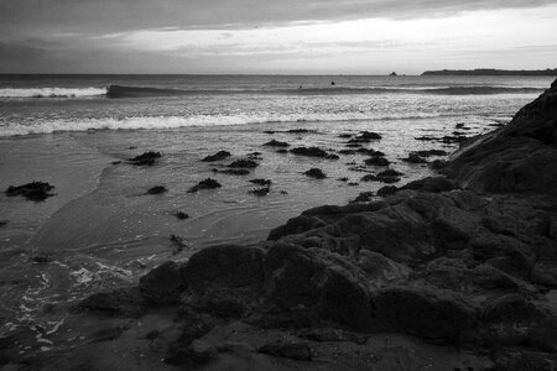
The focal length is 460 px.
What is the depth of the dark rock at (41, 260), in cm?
690.4
